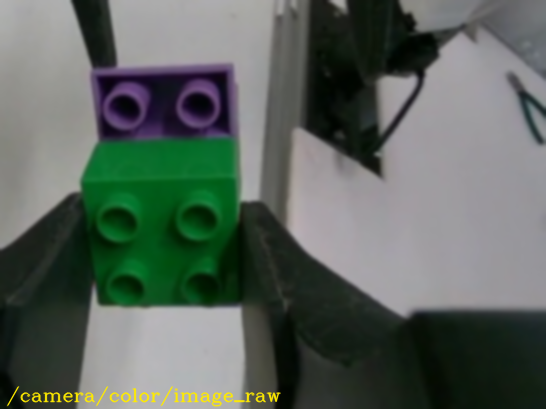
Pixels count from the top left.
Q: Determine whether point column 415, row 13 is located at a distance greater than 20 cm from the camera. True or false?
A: True
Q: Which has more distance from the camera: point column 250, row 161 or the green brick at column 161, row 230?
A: Point column 250, row 161
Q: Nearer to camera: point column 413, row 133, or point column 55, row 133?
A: Point column 55, row 133
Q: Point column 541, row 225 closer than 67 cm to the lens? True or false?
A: False
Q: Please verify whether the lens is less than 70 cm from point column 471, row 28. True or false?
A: False
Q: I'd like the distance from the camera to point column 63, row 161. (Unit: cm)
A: 44.0 cm
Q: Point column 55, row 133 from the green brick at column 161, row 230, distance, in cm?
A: 34.1 cm
